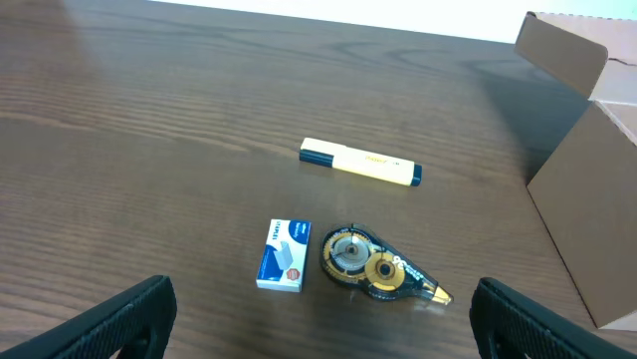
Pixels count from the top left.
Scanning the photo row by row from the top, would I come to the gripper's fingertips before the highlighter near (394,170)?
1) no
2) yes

1

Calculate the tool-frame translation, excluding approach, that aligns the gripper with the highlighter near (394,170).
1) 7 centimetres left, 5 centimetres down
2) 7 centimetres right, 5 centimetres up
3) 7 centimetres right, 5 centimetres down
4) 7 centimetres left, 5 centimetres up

3

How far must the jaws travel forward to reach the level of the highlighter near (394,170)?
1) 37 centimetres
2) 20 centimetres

2

